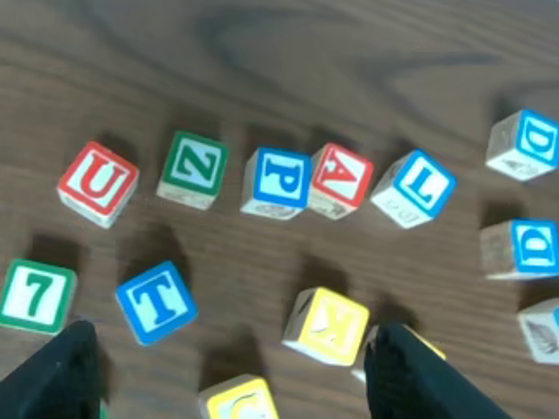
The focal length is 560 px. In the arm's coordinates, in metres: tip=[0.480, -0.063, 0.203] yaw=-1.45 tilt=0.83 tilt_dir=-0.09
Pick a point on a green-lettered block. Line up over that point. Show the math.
Green-lettered block: pixel (40, 285)
Where the gripper would land: (134, 355)
Offset right in the picture ≈ -0.047 m
Offset up in the picture ≈ 0.030 m
Picture right, in the arm's axes = (cos(yaw), sin(yaw)) = (cos(-1.45), sin(-1.45)) = (0.121, -0.993)
Picture up, in the arm's axes = (-sin(yaw), cos(yaw)) = (0.993, 0.121)
Move = offset right * picture right + offset up * picture up = -0.047 * (0.121, -0.993) + 0.030 * (0.993, 0.121) = (0.024, 0.050) m
New position = tip + move = (0.480, -0.063) + (0.024, 0.050) = (0.504, -0.013) m
Length of the move = sqrt(0.024^2 + 0.050^2) = 0.055 m
Already lined up (within 0.02 m)? 0.055 >= 0.02, so no
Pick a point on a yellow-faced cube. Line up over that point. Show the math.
Yellow-faced cube: pixel (326, 325)
Where the gripper would land: (134, 355)
Offset right in the picture ≈ 0.091 m
Offset up in the picture ≈ 0.015 m
Picture right, in the arm's axes = (cos(yaw), sin(yaw)) = (cos(-1.45), sin(-1.45)) = (0.121, -0.993)
Picture up, in the arm's axes = (-sin(yaw), cos(yaw)) = (0.993, 0.121)
Move = offset right * picture right + offset up * picture up = 0.091 * (0.121, -0.993) + 0.015 * (0.993, 0.121) = (0.026, -0.089) m
New position = tip + move = (0.480, -0.063) + (0.026, -0.089) = (0.506, -0.152) m
Length of the move = sqrt(0.026^2 + (-0.089)^2) = 0.093 m
Already lined up (within 0.02 m)? 0.093 >= 0.02, so no
